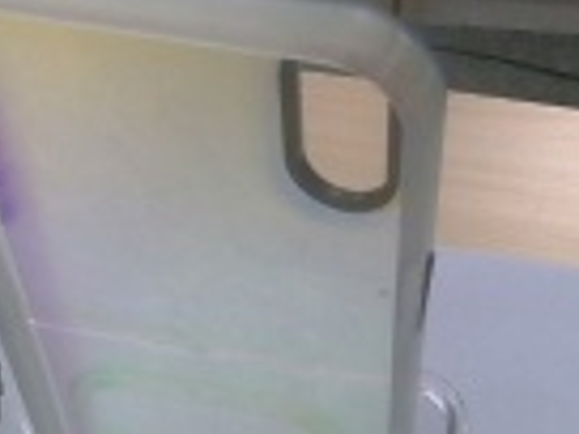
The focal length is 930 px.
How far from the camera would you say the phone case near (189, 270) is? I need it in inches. 6 in
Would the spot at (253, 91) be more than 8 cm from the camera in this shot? yes
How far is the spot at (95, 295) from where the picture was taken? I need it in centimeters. 16 cm
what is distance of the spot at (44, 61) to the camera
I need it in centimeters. 12 cm
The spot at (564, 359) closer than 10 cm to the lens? no
